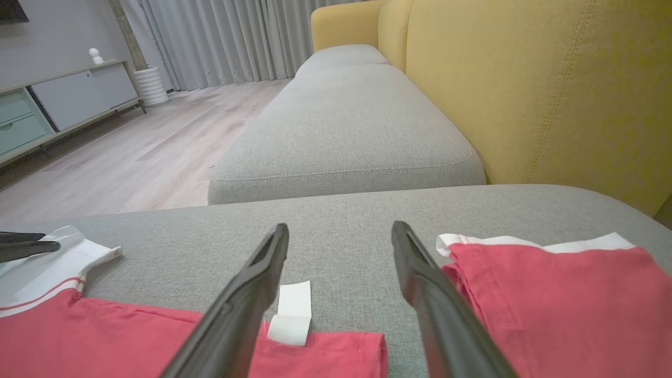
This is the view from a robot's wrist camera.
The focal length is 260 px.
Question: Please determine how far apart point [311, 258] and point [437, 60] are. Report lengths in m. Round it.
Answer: roughly 0.84 m

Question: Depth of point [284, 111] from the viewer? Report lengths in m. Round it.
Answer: roughly 0.71 m

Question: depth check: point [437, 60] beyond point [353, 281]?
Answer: yes

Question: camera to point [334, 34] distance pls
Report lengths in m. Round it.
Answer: roughly 2.30 m

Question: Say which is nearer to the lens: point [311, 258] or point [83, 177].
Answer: point [311, 258]

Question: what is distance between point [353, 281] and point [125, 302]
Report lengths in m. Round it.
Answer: roughly 0.20 m

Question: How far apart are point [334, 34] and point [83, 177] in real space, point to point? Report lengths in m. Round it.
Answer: roughly 2.19 m

